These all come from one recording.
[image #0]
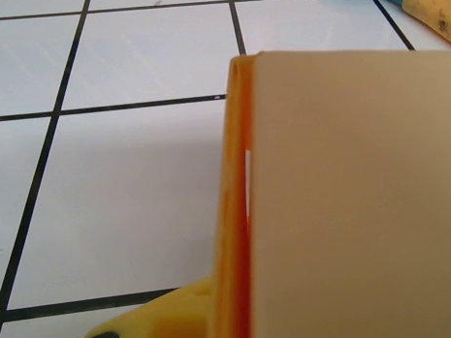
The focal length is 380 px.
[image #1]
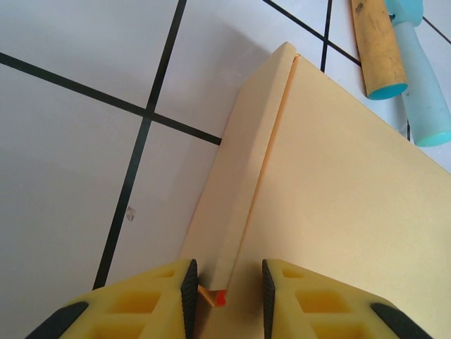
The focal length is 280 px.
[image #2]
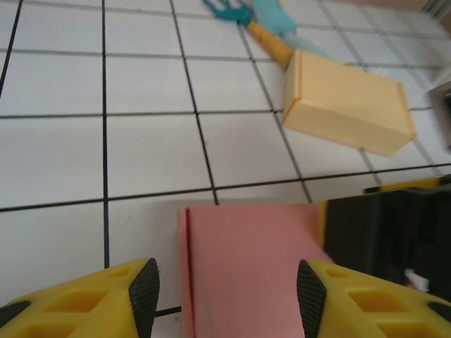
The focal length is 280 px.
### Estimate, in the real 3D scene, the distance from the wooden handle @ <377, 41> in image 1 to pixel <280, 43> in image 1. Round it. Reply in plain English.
About 7 centimetres.

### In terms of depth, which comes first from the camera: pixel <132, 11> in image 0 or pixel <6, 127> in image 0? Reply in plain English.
The nearer one is pixel <6, 127> in image 0.

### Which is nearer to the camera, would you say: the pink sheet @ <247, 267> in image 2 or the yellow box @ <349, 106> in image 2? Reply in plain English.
The pink sheet.

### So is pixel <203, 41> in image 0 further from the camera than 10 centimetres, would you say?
yes

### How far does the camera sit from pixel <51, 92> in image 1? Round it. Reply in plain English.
Depth: 11 centimetres.

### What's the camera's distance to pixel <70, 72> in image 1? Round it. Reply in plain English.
Estimated at 11 centimetres.

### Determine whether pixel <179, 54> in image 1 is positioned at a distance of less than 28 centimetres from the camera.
yes

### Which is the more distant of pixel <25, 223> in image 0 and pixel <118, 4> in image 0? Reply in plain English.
My answer is pixel <118, 4> in image 0.

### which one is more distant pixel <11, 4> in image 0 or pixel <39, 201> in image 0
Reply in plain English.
Pixel <11, 4> in image 0, by depth.

